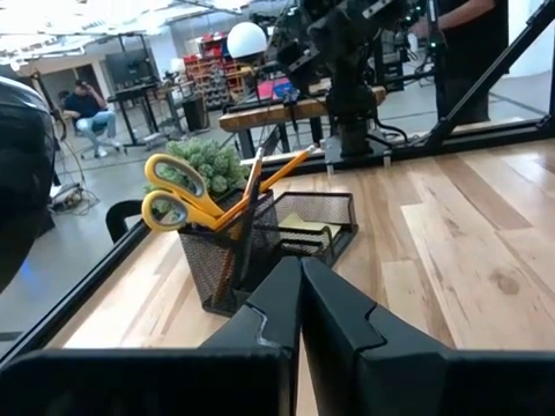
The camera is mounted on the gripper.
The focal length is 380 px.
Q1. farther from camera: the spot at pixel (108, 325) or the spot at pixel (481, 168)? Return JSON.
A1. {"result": "spot at pixel (481, 168)"}

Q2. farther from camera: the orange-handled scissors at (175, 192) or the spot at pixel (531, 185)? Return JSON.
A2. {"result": "spot at pixel (531, 185)"}

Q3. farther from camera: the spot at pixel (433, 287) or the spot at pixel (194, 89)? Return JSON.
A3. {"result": "spot at pixel (194, 89)"}

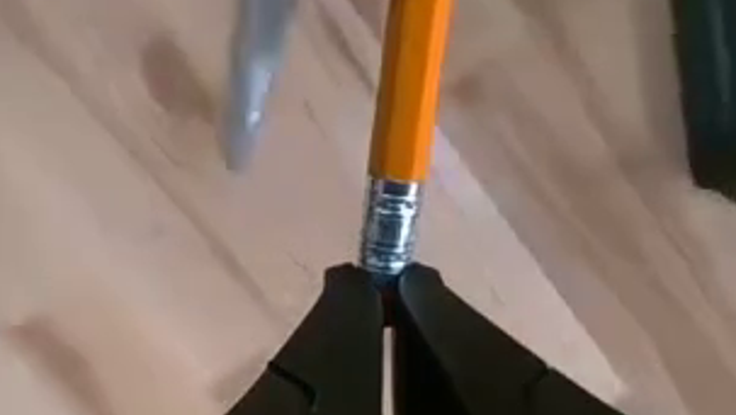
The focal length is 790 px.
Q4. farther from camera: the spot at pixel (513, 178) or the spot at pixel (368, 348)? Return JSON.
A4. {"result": "spot at pixel (513, 178)"}

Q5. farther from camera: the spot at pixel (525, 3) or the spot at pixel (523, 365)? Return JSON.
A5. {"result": "spot at pixel (525, 3)"}

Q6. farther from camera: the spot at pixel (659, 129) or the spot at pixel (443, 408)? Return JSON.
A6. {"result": "spot at pixel (659, 129)"}

